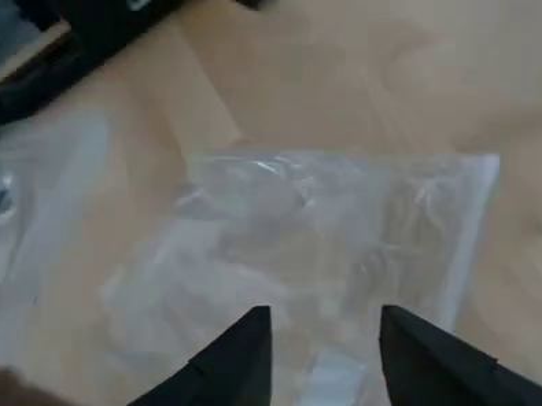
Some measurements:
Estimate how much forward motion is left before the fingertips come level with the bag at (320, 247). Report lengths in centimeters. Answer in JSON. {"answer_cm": 11.2}
